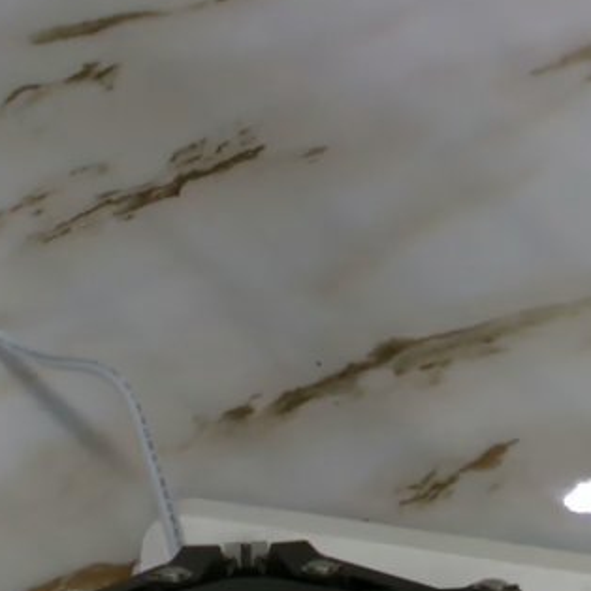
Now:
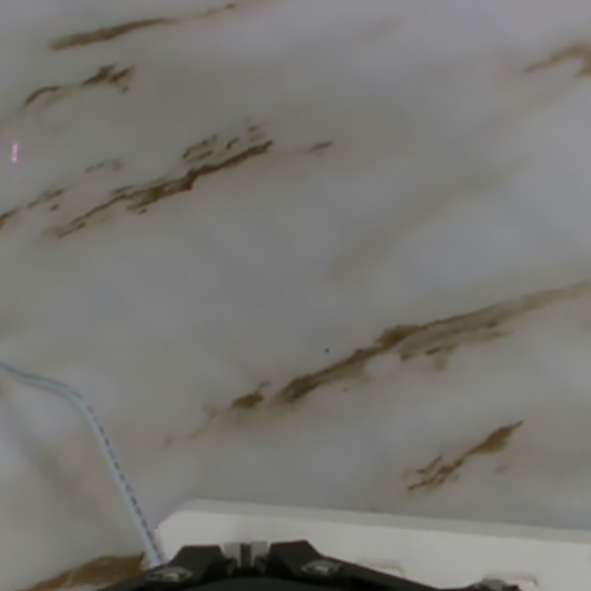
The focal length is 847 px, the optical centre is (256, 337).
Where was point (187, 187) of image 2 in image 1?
[174, 193]
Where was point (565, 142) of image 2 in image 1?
[571, 150]
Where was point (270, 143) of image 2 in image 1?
[261, 148]
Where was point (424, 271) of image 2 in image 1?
[420, 285]
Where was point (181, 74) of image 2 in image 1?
[169, 71]
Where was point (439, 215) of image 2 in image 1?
[437, 226]
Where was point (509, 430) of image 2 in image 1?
[504, 447]
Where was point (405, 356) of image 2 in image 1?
[399, 371]
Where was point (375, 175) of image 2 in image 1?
[371, 183]
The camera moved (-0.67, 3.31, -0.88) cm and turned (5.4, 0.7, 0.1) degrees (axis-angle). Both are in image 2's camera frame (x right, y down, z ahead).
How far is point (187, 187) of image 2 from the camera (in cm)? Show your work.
In image 1: (174, 193)
Lens distortion: small
With the camera's turn undone = (174, 193) rotated by (-5.4, -0.7, -0.1) degrees = (164, 274)
Parallax in y = 274 - 187 = 87 px
Pixels from centre = 274 - 337 = -63 px
Depth = (focal length * move down - pixels from centre * move ahead) / parallax = (847 * 3.31 - (-63) * (-0.88)) / 87 = (2803.57 - 55.44) / 87 = 2748.13 / 87 = 31.6 cm
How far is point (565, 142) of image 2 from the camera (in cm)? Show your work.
In image 1: (571, 150)
Lens distortion: small
With the camera's turn undone = (571, 150) rotated by (-5.4, -0.7, -0.1) degrees = (554, 232)
Parallax in y = 232 - 142 = 90 px
Pixels from centre = 232 - 337 = -105 px
Depth = (focal length * move down - pixels from centre * move ahead) / parallax = (847 * 3.31 - (-105) * (-0.88)) / 90 = (2803.57 - 92.4) / 90 = 2711.17 / 90 = 30.1 cm
